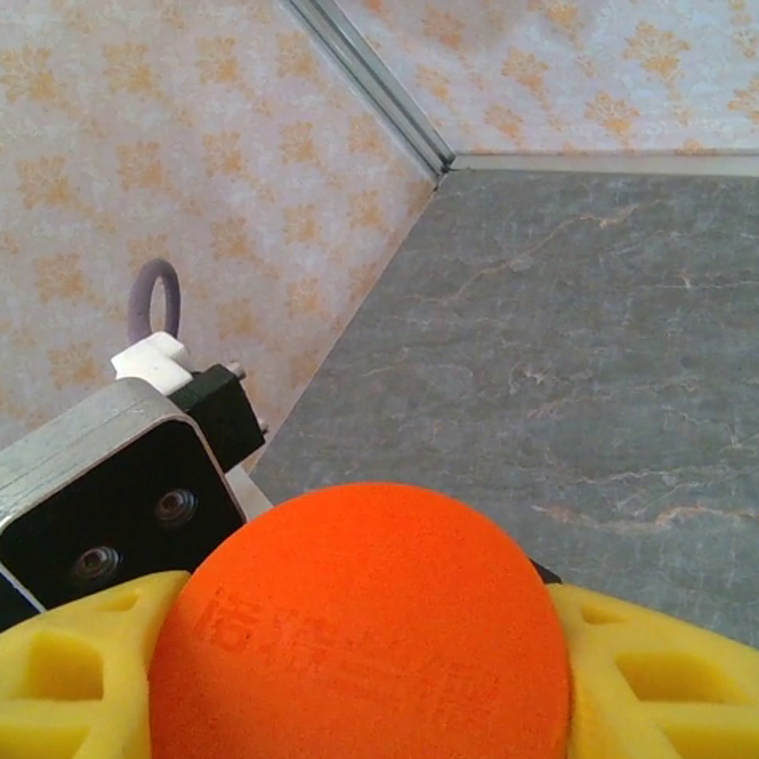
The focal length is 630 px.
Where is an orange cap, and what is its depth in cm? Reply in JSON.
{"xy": [368, 627], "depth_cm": 7.2}
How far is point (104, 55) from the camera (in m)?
0.608
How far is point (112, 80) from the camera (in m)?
0.618
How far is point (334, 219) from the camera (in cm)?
80.1
